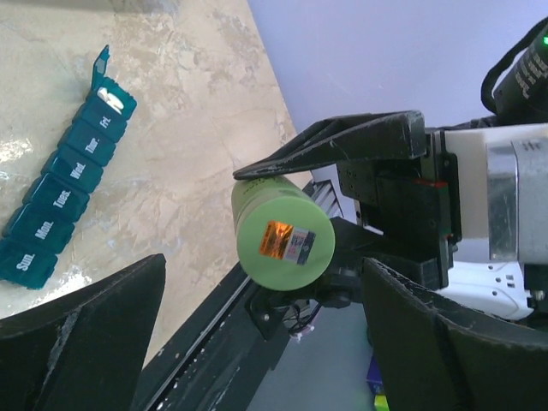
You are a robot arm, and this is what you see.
Along the gripper's pointing direction, the pill organizer seen at (38,230) lies ahead of the fingertips by 7.5 centimeters.
Laterally, the pill organizer seen at (38,230) lies away from the gripper tips by 17.4 centimeters to the left.
